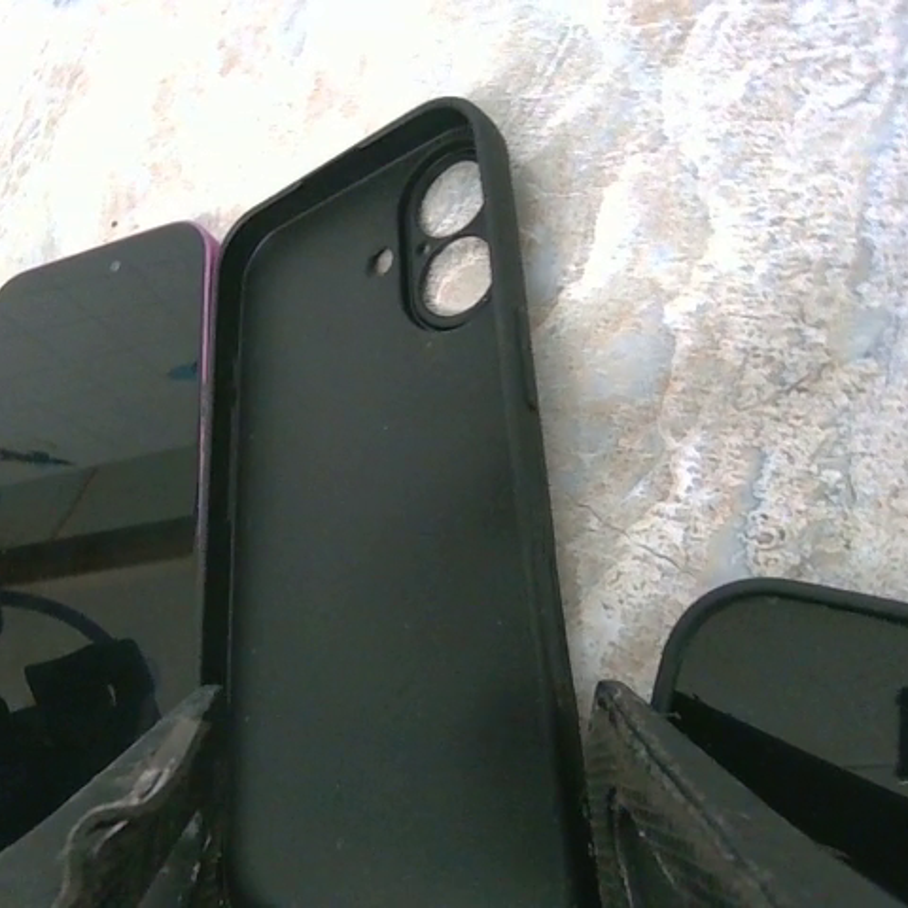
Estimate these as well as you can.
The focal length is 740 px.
Query: Should the jaws be shifted right to match up with the cased phone at (844, 719)?
Result: yes
Query: Relative to where the hand is now, is the purple phone at (87, 549) left or right?
Result: Left, that's it.
Query: How far must the jaws travel forward to reach the level of the empty black case at (381, 568) in mm?
Result: Around 40 millimeters forward.
Query: L/R offset to the empty black case at (381, 568) from the tips in mm?
Result: 5 millimeters left, approximately.
Query: Find the depth of the cased phone at (844, 719). Answer in mm.
Result: Roughly 89 millimeters from the viewpoint.
